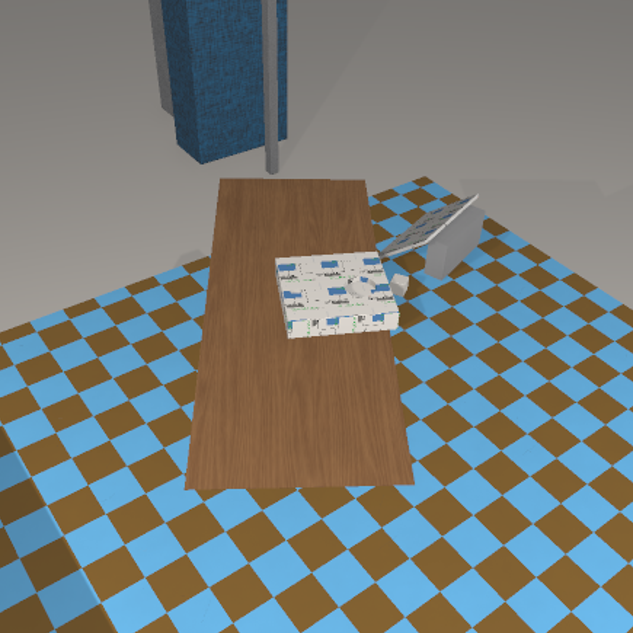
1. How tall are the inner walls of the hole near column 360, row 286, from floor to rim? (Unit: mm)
9
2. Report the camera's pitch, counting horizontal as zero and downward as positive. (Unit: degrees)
40
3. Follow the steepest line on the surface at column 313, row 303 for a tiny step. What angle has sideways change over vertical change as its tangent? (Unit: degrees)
90
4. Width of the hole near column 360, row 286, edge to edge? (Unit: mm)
47
